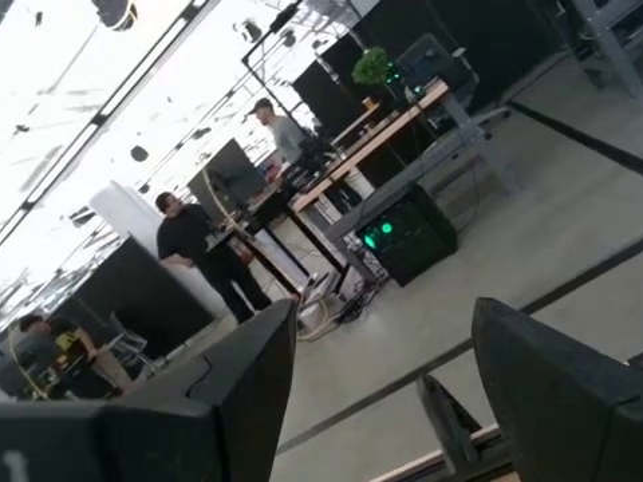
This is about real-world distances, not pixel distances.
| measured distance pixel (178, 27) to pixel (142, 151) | 1.1m |
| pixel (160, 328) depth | 4.8m |
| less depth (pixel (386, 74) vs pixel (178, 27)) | pixel (386, 74) |
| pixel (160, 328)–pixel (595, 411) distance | 5.1m |
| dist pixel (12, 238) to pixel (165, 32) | 2.4m |
